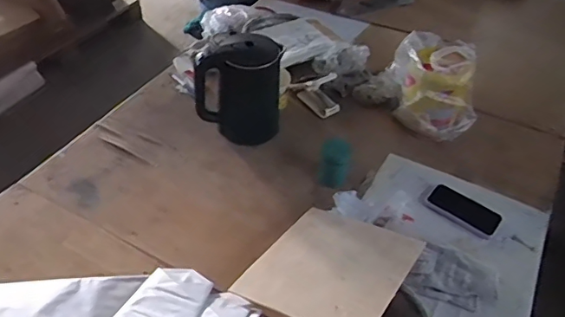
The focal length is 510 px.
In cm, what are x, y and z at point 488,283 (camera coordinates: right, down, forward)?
(37.3, 22.7, 91.9)

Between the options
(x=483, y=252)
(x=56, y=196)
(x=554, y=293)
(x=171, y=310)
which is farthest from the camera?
(x=554, y=293)

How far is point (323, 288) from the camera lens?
82.2cm

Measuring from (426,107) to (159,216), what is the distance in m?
0.652

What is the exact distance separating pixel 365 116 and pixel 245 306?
23.93 inches

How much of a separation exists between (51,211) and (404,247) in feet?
2.326

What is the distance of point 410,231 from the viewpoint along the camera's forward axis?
3.285 ft

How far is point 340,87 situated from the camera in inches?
54.62

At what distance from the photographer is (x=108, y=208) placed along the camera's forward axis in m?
1.066

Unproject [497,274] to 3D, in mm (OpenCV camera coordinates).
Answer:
(396, 213, 933)

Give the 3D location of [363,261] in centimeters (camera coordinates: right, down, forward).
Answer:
(14.2, 17.9, 88.7)

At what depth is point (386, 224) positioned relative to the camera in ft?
3.307

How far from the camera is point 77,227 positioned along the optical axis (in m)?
1.022

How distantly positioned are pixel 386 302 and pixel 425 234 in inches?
10.35

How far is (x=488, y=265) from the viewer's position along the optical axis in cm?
94.3

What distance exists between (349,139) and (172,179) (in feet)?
1.393

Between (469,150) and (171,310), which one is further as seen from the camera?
(469,150)

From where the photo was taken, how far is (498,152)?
118.2 cm

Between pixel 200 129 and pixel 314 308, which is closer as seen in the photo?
pixel 314 308

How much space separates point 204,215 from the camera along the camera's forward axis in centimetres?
106.4

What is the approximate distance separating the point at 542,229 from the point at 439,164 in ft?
0.829

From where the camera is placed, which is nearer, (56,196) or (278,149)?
(56,196)

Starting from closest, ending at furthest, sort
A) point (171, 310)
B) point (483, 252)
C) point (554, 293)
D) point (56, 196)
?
1. point (171, 310)
2. point (483, 252)
3. point (56, 196)
4. point (554, 293)
